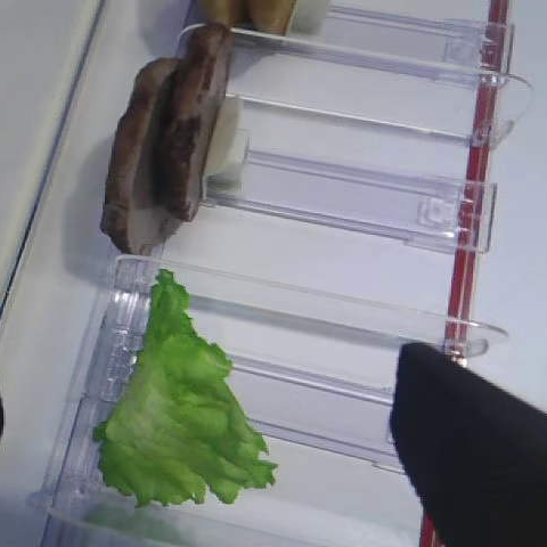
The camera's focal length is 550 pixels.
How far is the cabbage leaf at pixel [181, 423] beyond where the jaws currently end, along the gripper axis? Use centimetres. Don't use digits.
Eight centimetres

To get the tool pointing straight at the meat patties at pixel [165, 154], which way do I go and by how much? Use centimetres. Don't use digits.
Left by one centimetre / up by three centimetres

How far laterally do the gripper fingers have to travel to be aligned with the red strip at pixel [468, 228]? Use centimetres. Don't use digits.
Right by fourteen centimetres

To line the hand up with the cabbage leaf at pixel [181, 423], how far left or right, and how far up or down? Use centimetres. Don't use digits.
Left by one centimetre / down by six centimetres

